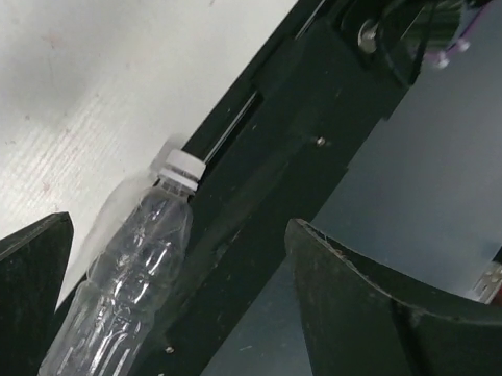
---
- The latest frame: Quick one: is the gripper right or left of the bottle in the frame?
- Right
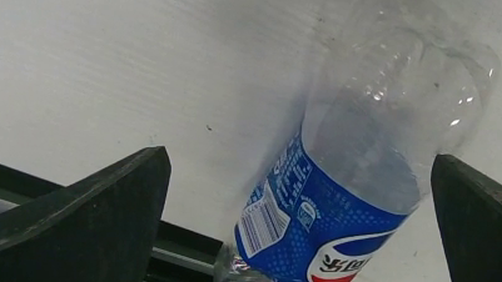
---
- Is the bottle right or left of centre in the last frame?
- Right
